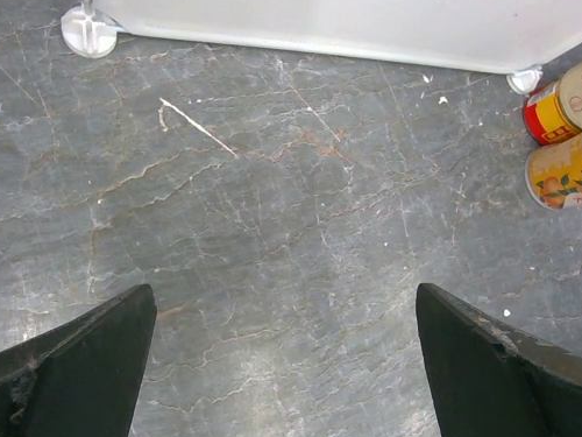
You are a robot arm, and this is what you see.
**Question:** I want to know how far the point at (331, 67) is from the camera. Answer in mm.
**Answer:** 389 mm.

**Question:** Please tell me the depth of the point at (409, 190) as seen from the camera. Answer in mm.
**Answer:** 392 mm.

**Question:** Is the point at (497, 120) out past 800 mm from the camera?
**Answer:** No.

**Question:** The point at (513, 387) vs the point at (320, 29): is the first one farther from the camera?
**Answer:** No.

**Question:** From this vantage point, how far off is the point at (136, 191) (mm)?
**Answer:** 311 mm.

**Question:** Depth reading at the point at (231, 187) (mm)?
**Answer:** 336 mm.

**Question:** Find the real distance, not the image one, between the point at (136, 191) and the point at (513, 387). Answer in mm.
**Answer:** 277 mm.

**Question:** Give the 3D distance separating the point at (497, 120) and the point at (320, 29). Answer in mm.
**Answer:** 211 mm.

